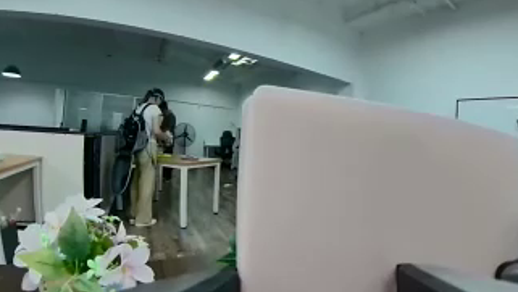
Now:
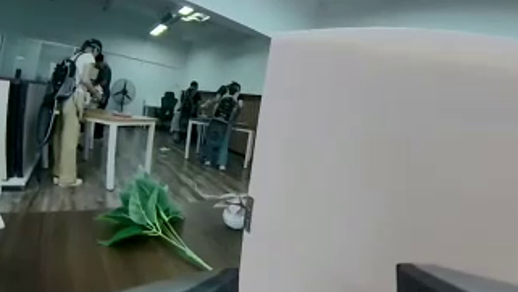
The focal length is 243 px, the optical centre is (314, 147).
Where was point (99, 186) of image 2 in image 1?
[172, 224]
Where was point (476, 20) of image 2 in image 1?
[516, 25]
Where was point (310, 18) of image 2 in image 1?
[352, 48]
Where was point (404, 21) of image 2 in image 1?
[444, 38]
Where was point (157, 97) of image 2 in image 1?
[216, 137]
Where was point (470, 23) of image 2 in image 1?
[510, 30]
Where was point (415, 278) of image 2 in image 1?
on the gripper
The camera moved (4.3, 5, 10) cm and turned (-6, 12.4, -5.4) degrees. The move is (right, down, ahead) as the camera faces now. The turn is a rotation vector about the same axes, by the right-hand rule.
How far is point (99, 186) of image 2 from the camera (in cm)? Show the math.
Match in image 1: (172, 224)
Lens distortion: too large to triangulate
Depth by eye ≈ 196.8 cm
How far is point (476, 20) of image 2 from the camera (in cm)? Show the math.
Match in image 1: (516, 25)
Lens distortion: too large to triangulate
Depth by eye ≈ 224.4 cm
